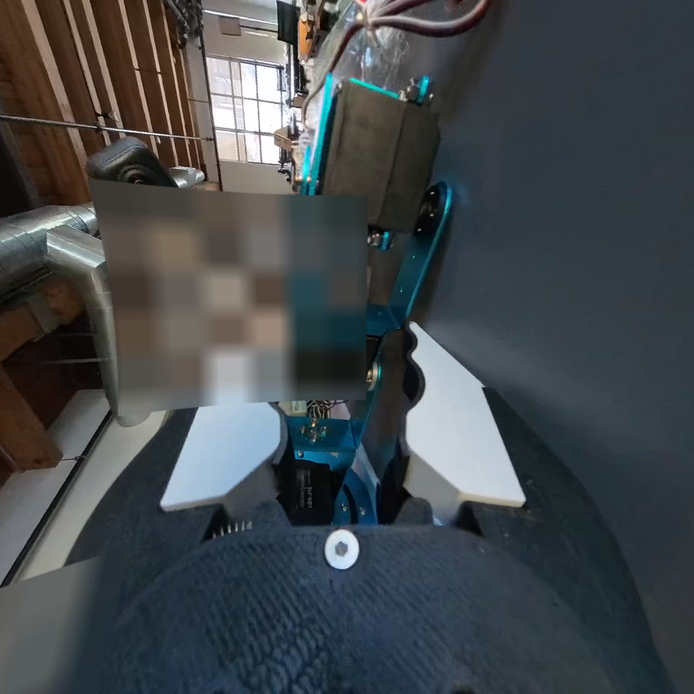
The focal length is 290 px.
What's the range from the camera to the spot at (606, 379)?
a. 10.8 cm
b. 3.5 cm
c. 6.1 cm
c
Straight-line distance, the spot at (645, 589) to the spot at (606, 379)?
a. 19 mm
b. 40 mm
b
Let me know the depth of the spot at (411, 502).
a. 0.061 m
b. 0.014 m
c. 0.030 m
a
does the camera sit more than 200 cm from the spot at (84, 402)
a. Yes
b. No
a
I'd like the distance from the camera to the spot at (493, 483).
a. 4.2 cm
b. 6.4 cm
b
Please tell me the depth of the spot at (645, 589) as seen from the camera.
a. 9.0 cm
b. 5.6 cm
b
